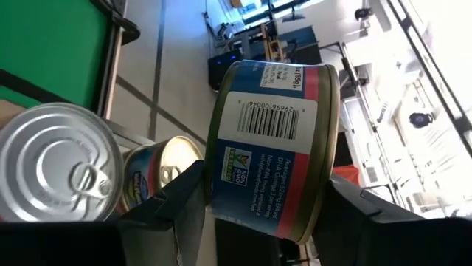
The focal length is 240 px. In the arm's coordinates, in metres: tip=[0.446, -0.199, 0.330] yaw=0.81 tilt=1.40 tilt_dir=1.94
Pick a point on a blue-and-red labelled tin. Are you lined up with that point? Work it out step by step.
Blue-and-red labelled tin: at (273, 134)
Where the gripper would land, going straight down: (67, 212)
Gap right in the image ≈ -0.026 m, ignoring height (the point only appears right of the landing spot because of the viewpoint)
Gap up in the image ≈ -0.002 m
Image right, in the arm's axes = (cos(yaw), sin(yaw)) = (cos(0.81), sin(0.81)) = (0.689, 0.724)
Image up, in the arm's axes = (-sin(yaw), cos(yaw)) = (-0.724, 0.689)
Move = gap right · image right + gap up · image up = -0.026 · (0.689, 0.724) + (-0.002) · (-0.724, 0.689) = (-0.016, -0.020) m
Goal = tip + move = (0.446, -0.199) + (-0.016, -0.020) = (0.430, -0.219) m
Length of the move = √((-0.016)² + (-0.020)²) = 0.026 m
Lined up (within 0.02 m)? 0.026 ≥ 0.02, so no
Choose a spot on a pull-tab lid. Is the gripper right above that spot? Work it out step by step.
Pull-tab lid: at (61, 161)
Where the gripper would land, going straight down: (67, 212)
Gap right in the image ≈ -0.019 m
Gap up in the image ≈ 0.024 m
Image right, in the arm's axes = (cos(yaw), sin(yaw)) = (cos(0.81), sin(0.81)) = (0.689, 0.724)
Image up, in the arm's axes = (-sin(yaw), cos(yaw)) = (-0.724, 0.689)
Move = gap right · image right + gap up · image up = -0.019 · (0.689, 0.724) + 0.024 · (-0.724, 0.689) = (-0.030, 0.003) m
Goal = tip + move = (0.446, -0.199) + (-0.030, 0.003) = (0.416, -0.196) m
Length of the move = √((-0.030)² + 0.003²) = 0.030 m
Lined up (within 0.02 m)? 0.030 ≥ 0.02, so no
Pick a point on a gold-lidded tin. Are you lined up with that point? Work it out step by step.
Gold-lidded tin: at (156, 162)
Where the gripper would land, going straight down: (67, 212)
Gap right in the image ≈ 0.044 m
Gap up in the image ≈ 0.060 m
Image right, in the arm's axes = (cos(yaw), sin(yaw)) = (cos(0.81), sin(0.81)) = (0.689, 0.724)
Image up, in the arm's axes = (-sin(yaw), cos(yaw)) = (-0.724, 0.689)
Move = gap right · image right + gap up · image up = 0.044 · (0.689, 0.724) + 0.060 · (-0.724, 0.689) = (-0.013, 0.073) m
Goal = tip + move = (0.446, -0.199) + (-0.013, 0.073) = (0.433, -0.126) m
Length of the move = √((-0.013)² + 0.073²) = 0.074 m
Lined up (within 0.02 m)? 0.074 ≥ 0.02, so no
